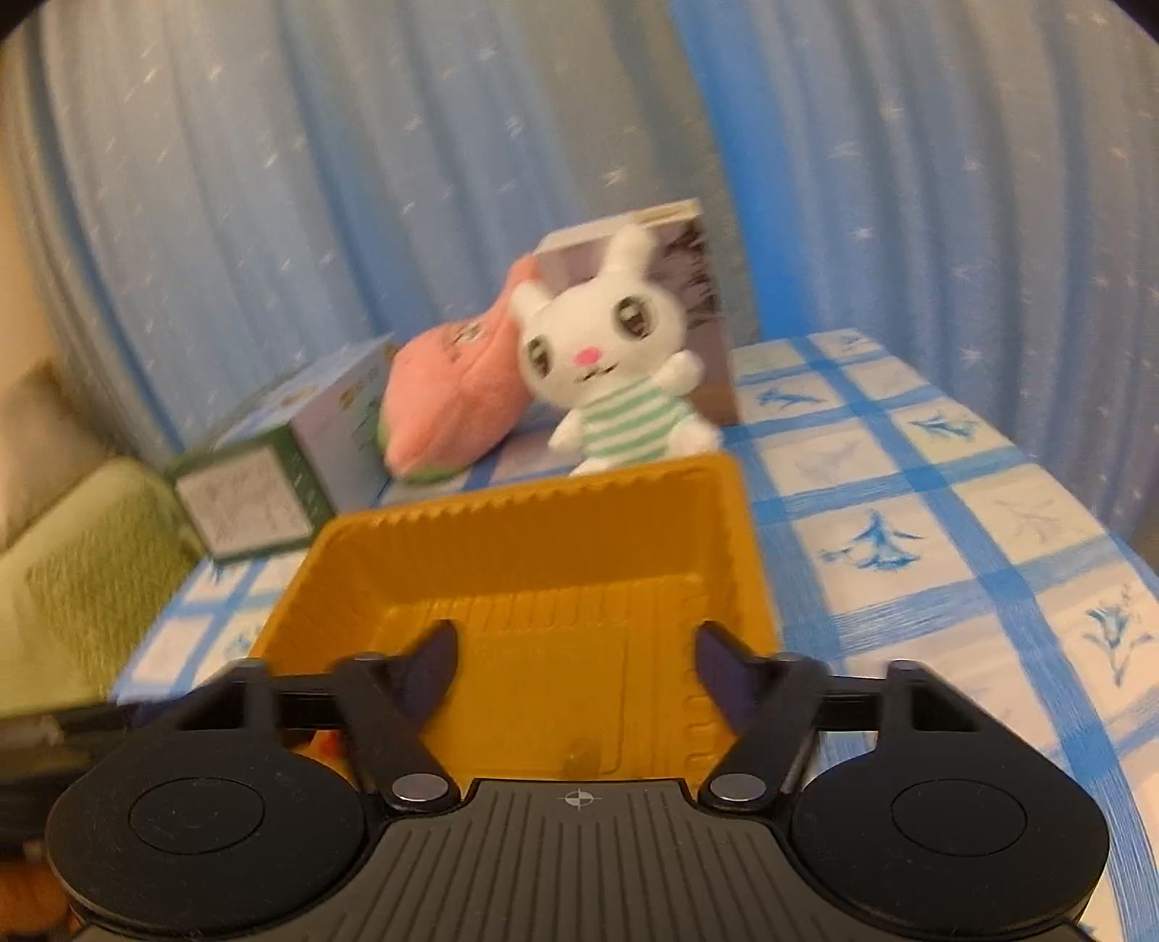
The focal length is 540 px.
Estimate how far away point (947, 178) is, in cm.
41.8
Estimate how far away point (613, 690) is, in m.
0.265
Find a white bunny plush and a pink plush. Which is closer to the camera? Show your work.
White bunny plush: pixel (605, 354), depth ≈ 35.1 cm
Pink plush: pixel (456, 393), depth ≈ 45.9 cm
Depths: 35.1 < 45.9
Answer: white bunny plush
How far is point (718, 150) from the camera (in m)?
0.496
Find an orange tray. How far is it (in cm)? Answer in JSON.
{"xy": [577, 590], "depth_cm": 33.0}
